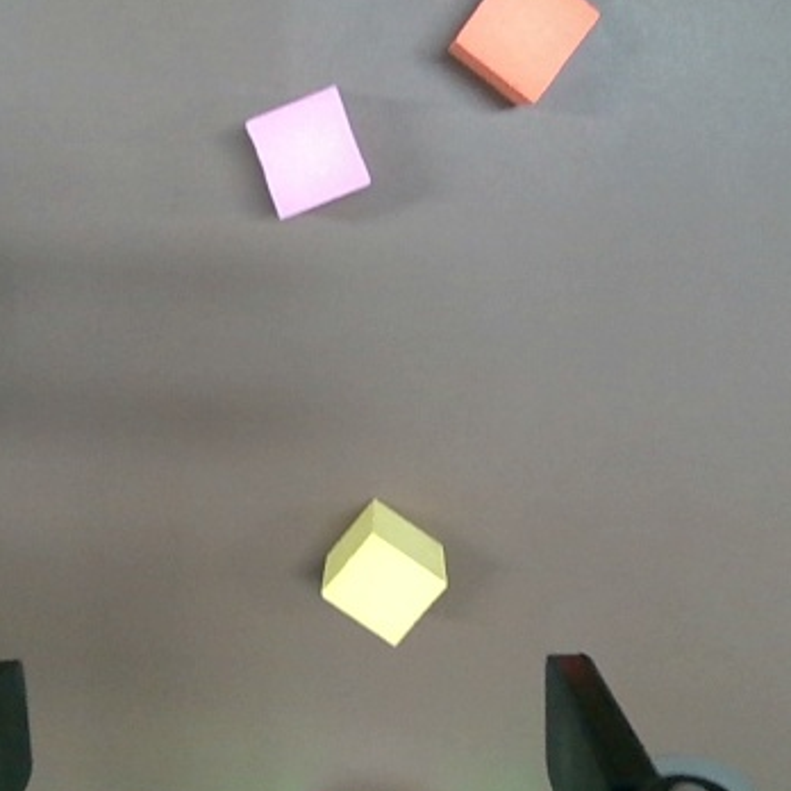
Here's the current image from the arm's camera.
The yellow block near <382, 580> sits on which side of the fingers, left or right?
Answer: right
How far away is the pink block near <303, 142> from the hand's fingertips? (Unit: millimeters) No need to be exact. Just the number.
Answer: 401
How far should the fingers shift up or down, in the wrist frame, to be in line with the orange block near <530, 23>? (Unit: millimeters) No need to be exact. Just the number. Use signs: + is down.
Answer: -206
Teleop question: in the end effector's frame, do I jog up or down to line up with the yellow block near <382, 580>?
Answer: down
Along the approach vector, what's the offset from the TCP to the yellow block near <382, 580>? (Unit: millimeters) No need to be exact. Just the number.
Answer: 416
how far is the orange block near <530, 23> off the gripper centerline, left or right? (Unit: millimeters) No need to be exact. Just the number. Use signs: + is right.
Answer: 119
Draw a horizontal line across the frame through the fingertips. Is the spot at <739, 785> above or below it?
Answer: below
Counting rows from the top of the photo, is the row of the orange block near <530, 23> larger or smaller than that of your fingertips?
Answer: smaller
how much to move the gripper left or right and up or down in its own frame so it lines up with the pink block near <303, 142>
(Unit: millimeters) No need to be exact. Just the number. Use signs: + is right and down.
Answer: (-11, -141)
